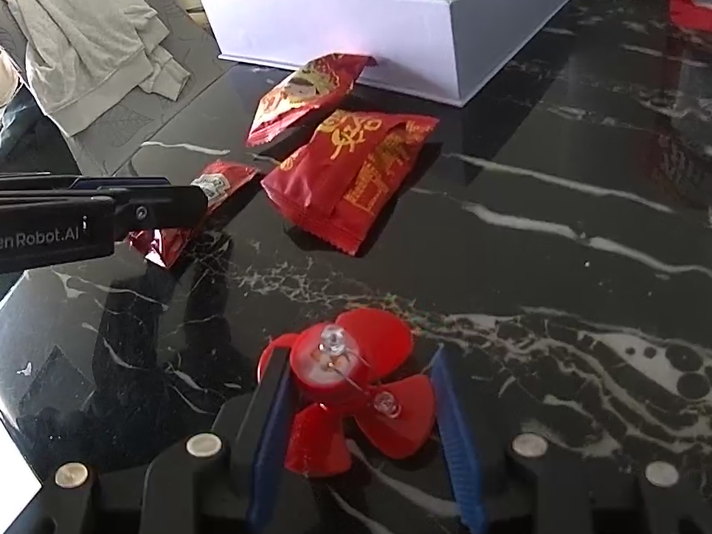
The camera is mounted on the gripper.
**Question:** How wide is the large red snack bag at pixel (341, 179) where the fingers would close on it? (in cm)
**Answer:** ~4.1 cm

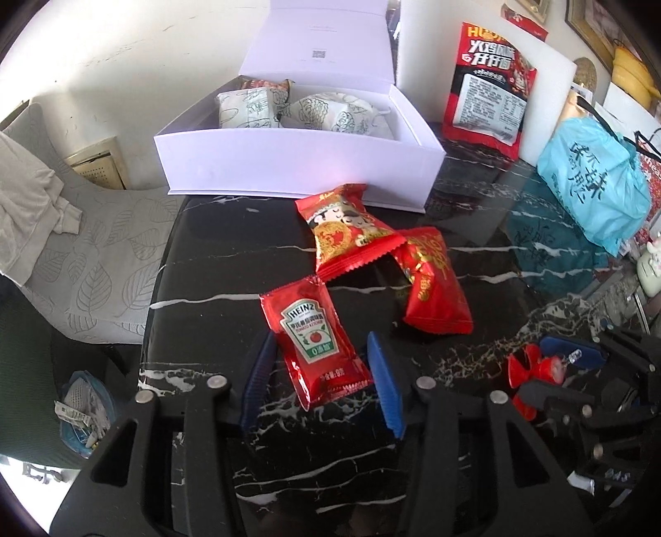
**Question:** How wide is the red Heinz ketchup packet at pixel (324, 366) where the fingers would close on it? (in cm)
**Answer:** ~3.2 cm

